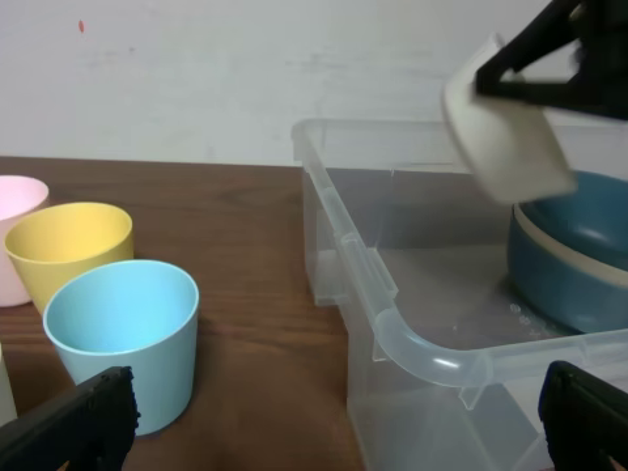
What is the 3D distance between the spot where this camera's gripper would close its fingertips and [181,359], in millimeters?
166

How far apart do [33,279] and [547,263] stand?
1.216 ft

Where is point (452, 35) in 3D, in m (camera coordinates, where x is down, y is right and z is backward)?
(-0.253, 0.175, -0.530)

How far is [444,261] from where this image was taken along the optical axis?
43.7 cm

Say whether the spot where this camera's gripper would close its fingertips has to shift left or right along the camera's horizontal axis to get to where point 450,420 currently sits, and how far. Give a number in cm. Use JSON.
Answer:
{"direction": "right", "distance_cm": 5.8}

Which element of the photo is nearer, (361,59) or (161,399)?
(161,399)

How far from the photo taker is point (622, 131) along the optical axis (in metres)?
0.430

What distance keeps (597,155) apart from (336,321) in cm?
33.3

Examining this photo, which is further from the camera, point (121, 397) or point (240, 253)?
point (240, 253)

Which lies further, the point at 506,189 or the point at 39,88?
the point at 39,88

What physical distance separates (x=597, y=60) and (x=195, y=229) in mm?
383

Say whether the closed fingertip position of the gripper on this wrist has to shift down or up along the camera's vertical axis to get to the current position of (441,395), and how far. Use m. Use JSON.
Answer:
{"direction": "down", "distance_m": 0.033}

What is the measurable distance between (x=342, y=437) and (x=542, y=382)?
0.142m

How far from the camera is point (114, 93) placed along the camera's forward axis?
0.544m

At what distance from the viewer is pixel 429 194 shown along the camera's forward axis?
42.0 cm

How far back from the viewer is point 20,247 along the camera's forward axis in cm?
29.1

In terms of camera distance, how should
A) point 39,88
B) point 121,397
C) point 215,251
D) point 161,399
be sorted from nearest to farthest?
point 121,397, point 161,399, point 215,251, point 39,88

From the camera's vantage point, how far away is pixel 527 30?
0.685 feet

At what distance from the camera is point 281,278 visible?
0.396 m

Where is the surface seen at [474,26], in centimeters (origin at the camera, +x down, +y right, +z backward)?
(-26.4, 20.2, -52.6)

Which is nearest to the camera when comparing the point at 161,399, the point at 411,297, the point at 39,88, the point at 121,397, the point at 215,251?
the point at 121,397

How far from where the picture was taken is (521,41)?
0.696ft

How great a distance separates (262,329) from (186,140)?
0.341m

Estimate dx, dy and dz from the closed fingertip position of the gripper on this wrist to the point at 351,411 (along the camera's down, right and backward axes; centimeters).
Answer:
(8.0, 2.2, -17.9)

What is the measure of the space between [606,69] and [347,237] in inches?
5.10

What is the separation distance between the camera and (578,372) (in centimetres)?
8.6

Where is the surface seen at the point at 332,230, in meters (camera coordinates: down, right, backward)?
(-0.002, 0.010, -0.225)
